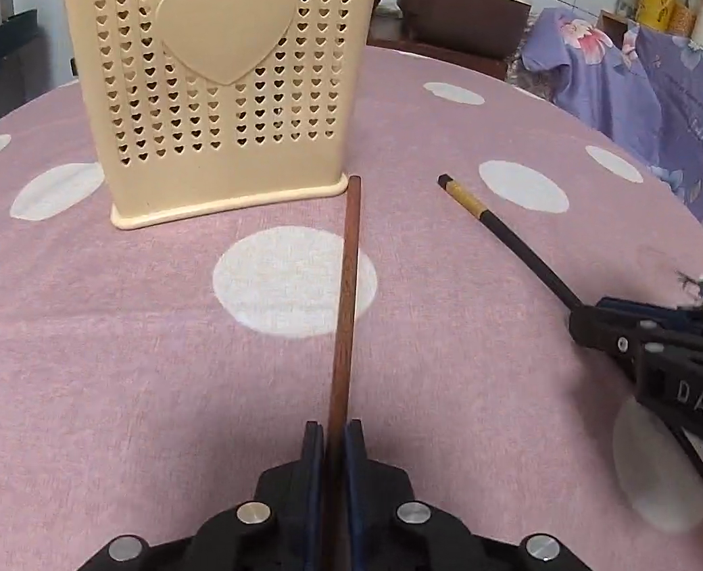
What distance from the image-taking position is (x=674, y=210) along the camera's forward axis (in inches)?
12.44

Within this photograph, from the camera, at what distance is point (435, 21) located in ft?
1.928

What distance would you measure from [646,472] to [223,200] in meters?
0.237

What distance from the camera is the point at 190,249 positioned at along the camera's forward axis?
0.186 meters

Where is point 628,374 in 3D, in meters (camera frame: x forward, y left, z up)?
(0.160, -0.131, -0.038)

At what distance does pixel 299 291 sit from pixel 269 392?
5.0 centimetres

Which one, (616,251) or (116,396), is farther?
(616,251)

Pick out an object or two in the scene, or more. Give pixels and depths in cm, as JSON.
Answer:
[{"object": "brown chopstick", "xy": [345, 294], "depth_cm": 17.5}, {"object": "pink dotted tablecloth", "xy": [61, 348], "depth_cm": 13.7}, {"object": "cream utensil holder", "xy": [224, 71], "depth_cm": 15.8}]

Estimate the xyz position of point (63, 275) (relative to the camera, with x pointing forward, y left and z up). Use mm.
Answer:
(165, 138, 8)

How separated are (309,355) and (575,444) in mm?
109

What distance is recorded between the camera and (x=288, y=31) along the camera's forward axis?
0.155 metres

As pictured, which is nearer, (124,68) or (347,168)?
(124,68)

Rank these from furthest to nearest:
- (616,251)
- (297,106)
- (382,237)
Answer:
(616,251)
(382,237)
(297,106)

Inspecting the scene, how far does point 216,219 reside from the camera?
0.204 meters

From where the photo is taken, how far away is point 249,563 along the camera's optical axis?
62 mm

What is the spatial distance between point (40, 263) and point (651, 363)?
0.860ft

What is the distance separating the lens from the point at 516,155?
312 millimetres

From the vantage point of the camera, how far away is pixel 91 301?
15.6 cm
